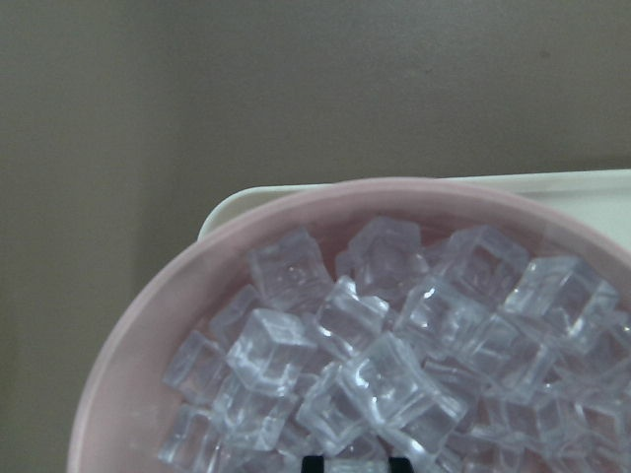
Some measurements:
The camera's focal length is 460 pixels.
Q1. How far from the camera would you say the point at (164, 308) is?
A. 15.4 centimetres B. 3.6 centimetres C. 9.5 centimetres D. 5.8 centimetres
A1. A

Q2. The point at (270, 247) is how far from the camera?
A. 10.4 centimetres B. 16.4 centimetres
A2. B

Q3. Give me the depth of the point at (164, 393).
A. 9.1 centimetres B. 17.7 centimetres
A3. B

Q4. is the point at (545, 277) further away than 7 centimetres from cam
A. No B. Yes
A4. B

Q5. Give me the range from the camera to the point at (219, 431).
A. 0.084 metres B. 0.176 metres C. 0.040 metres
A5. B

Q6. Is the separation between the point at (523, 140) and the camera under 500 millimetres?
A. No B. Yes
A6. B

